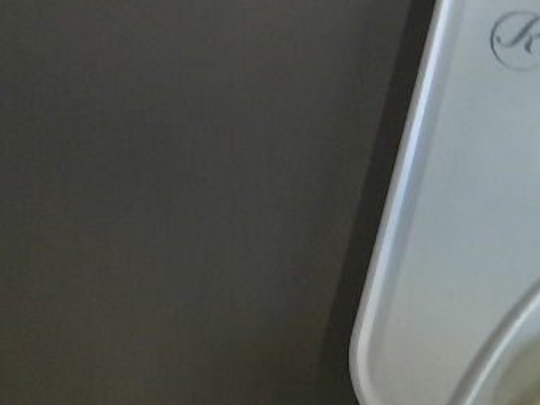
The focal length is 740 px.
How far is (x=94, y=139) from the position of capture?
0.822 ft

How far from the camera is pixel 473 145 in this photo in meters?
0.284

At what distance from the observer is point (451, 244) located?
269mm

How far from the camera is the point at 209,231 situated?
25.2 cm

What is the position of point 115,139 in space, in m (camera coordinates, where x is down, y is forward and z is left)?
(-0.020, 0.252, 0.051)

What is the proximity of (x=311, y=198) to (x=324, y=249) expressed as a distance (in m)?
0.019

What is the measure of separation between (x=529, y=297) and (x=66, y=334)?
5.69 inches

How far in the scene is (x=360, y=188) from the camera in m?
0.267

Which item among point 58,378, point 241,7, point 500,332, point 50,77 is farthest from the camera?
point 241,7

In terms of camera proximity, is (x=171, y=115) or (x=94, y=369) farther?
(x=171, y=115)

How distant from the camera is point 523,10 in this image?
30.5cm

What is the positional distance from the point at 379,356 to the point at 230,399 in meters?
0.053

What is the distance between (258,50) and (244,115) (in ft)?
0.083

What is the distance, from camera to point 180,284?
24.6 cm

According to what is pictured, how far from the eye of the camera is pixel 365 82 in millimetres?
278

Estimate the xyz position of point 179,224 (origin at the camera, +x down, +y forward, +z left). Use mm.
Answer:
(7, 250, 30)

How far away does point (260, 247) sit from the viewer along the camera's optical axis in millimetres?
254

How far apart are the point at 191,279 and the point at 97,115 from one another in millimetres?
62

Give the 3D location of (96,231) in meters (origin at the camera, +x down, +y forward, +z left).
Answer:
(0.010, 0.244, 0.055)

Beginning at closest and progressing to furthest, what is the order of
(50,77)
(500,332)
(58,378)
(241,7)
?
(500,332) → (58,378) → (50,77) → (241,7)

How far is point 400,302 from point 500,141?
79 mm

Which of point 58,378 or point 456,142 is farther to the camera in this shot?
point 456,142

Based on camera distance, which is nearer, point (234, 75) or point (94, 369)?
point (94, 369)
